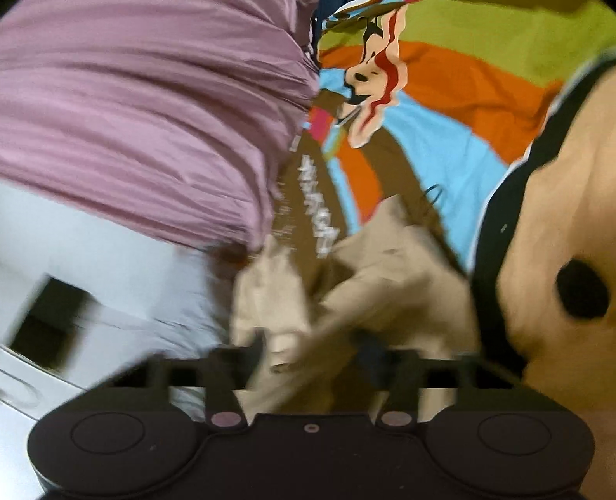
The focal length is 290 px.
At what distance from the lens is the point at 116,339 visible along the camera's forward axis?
5.323 ft

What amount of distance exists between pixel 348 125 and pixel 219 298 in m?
0.806

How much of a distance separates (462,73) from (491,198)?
132mm

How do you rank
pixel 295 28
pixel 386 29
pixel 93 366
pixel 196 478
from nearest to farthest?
pixel 196 478
pixel 386 29
pixel 295 28
pixel 93 366

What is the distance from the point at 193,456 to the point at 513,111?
259 mm

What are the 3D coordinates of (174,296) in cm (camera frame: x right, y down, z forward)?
(-57.9, 19.6, 114.8)

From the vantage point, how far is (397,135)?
14.64 inches

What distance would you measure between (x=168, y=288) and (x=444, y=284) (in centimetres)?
131.2

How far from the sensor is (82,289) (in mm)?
1703

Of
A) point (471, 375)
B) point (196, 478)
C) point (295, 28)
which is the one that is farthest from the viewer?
point (295, 28)

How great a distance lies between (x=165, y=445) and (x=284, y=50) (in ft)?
4.172

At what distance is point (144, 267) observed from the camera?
1609 mm

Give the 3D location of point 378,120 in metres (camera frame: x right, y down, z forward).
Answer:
(0.116, -0.217, 0.438)

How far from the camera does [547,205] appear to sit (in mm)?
127

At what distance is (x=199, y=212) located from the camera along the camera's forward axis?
129.2 centimetres

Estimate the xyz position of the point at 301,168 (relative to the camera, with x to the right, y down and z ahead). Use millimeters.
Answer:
(-19, -240, 837)

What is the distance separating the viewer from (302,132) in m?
0.925

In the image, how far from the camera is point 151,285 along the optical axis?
5.586 ft

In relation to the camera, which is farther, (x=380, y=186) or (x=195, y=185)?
(x=195, y=185)

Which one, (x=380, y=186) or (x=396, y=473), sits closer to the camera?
(x=396, y=473)

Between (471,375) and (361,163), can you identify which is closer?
(471,375)

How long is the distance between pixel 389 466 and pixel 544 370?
0.127 metres

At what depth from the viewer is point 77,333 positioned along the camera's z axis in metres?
1.505
